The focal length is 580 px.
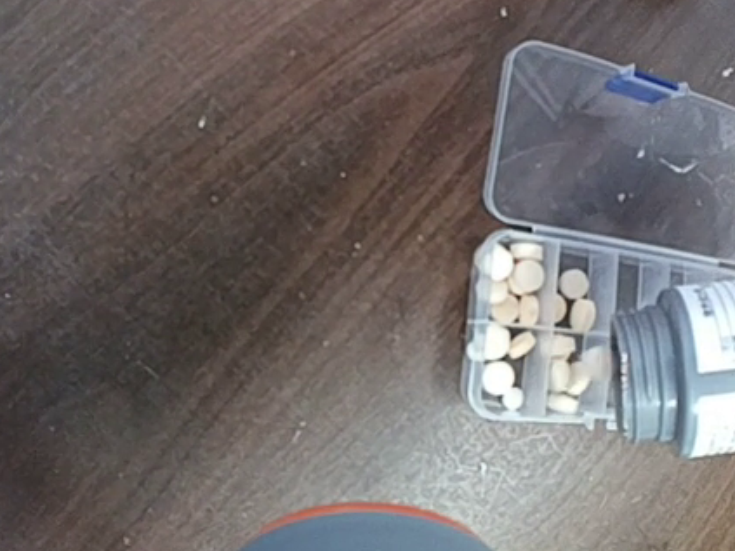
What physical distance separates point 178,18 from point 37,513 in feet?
0.626

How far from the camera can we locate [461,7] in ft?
0.721

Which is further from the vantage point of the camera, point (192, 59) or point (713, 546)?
point (713, 546)

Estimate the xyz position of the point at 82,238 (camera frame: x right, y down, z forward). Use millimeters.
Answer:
(-100, -13, 188)

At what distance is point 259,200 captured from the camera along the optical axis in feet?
0.656

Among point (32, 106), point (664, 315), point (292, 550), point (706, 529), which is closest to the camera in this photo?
point (292, 550)

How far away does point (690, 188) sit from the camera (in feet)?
0.760

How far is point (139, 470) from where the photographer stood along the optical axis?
7.28 inches

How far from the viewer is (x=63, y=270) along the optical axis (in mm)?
186

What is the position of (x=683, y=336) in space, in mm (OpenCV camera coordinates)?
(85, 16, 142)

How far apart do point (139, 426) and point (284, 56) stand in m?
0.143

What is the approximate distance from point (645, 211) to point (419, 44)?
4.54 inches

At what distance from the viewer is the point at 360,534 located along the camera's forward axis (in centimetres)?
7.6

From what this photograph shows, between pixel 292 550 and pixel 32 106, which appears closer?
pixel 292 550

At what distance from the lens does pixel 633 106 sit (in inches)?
9.05

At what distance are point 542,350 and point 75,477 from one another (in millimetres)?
173

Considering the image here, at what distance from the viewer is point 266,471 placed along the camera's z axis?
0.632 ft

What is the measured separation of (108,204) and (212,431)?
8.7cm

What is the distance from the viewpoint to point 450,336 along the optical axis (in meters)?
0.207

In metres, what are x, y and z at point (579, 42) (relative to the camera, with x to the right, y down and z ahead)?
(0.092, -0.101, 0.228)

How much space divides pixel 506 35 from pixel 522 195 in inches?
2.68

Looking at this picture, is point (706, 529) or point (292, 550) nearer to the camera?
point (292, 550)

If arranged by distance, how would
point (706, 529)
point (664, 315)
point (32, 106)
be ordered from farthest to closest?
point (706, 529), point (32, 106), point (664, 315)
